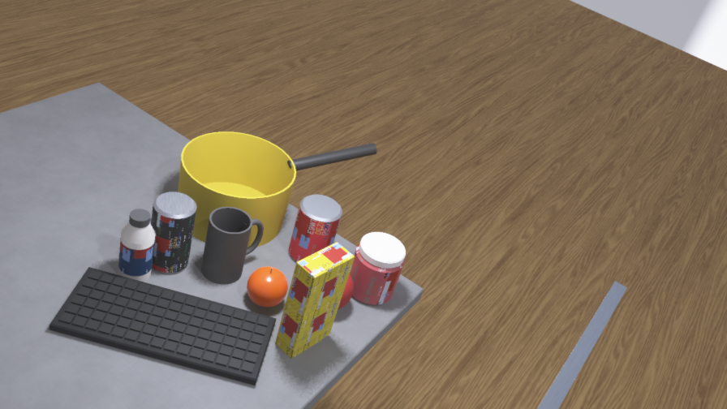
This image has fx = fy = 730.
Comparing point (x=250, y=193) and the box located at (x=313, y=299), the more distant object is point (x=250, y=193).
The distance from the camera to the keyboard located at (x=166, y=325) comes out to 42.2in.
The estimated depth of point (x=294, y=280) from the camera is 40.9in.
Seen from the camera, of point (x=496, y=364) and the can located at (x=314, y=226) the further one is point (x=496, y=364).
A string stretched from the can located at (x=314, y=226) to the keyboard located at (x=166, y=325) would measure 11.5in.
